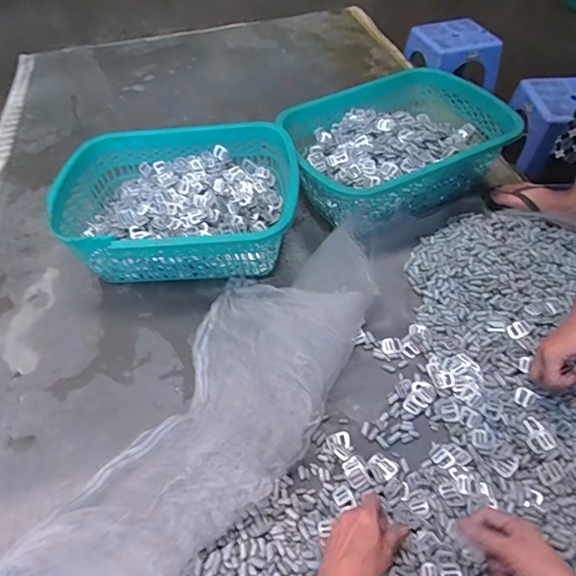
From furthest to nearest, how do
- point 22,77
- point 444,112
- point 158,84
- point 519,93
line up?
1. point 22,77
2. point 158,84
3. point 519,93
4. point 444,112

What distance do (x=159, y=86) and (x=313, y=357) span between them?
1.189 metres

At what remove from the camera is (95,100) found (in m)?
1.401

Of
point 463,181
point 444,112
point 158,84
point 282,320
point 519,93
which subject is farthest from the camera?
point 158,84

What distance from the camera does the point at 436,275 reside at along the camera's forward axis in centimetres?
82.0

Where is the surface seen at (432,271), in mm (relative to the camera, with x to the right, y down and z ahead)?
(279, -32, 828)

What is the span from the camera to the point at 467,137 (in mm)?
980

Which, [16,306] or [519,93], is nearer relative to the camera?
[16,306]

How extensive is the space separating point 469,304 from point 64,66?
5.517ft

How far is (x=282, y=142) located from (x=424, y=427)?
58.9cm

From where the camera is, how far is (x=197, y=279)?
0.852 m

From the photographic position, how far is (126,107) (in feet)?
4.433

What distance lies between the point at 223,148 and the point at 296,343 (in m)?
0.501

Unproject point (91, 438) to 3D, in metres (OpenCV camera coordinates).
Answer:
(-0.306, 0.235, 0.668)

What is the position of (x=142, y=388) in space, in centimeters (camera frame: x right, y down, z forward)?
(-24.3, 16.8, 71.7)

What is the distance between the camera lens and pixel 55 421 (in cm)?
68.7

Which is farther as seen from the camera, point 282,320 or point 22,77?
point 22,77

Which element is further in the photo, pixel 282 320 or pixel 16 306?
pixel 16 306

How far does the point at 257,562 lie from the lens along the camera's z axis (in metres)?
0.522

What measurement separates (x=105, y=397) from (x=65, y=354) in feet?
0.400

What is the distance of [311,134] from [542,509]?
823mm

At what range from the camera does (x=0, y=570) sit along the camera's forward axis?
19.85 inches

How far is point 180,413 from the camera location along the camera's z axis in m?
0.670
